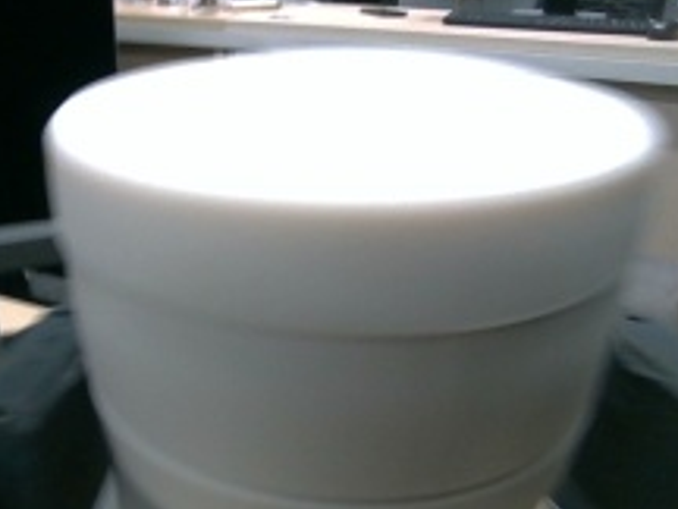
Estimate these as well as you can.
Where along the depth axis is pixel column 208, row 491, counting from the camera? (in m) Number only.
0.066
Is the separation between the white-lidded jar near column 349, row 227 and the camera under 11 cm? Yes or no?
Yes.
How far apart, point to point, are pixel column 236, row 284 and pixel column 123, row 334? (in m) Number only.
0.015
